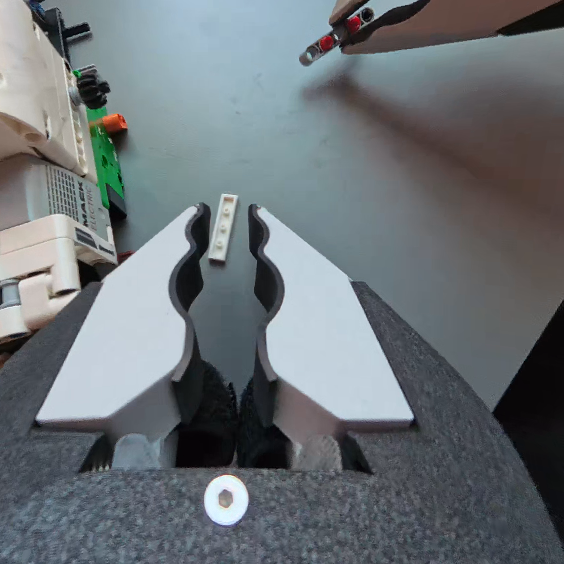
**Distance of the spot at (x=403, y=396) from the lens?**
approximately 7.4 centimetres

**Find the distance between the spot at (x=433, y=411) and the camera.**
approximately 7.2 centimetres

**Need the closer of the spot at (x=563, y=277) and the spot at (x=32, y=202) to the camera.**
the spot at (x=32, y=202)

**How far back from the lens is the spot at (x=513, y=427)?**
approximately 16.2 centimetres

**For this image, determine the depth of the spot at (x=0, y=423).**
approximately 5.9 centimetres

**Say the depth of the spot at (x=202, y=100).**
approximately 17.7 centimetres

